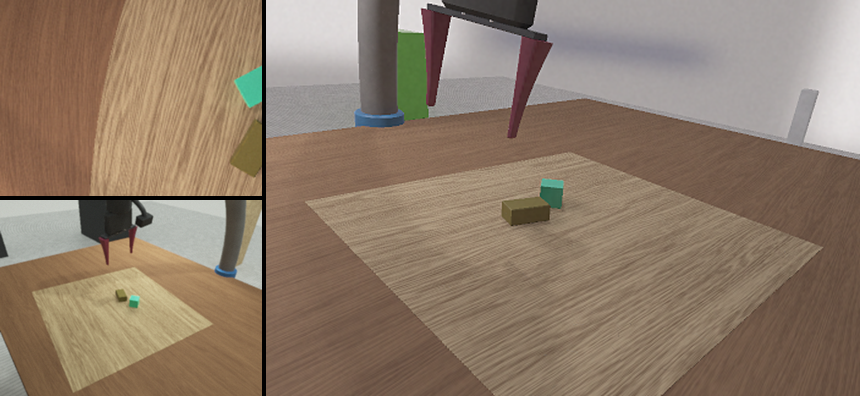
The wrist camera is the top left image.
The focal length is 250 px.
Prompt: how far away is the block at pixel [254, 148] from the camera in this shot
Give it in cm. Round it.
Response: In this image, the depth of the block at pixel [254, 148] is roughly 20 centimeters.

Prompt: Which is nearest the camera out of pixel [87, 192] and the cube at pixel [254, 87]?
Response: Between pixel [87, 192] and the cube at pixel [254, 87], the one more in the foreground is the cube at pixel [254, 87].

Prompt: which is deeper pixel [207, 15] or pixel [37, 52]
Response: For pixel [207, 15] versus pixel [37, 52], the deeper object is pixel [37, 52].

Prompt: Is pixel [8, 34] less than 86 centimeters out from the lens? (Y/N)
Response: Y

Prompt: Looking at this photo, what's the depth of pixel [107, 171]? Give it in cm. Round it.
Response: The range from the camera to pixel [107, 171] is 29 centimeters.

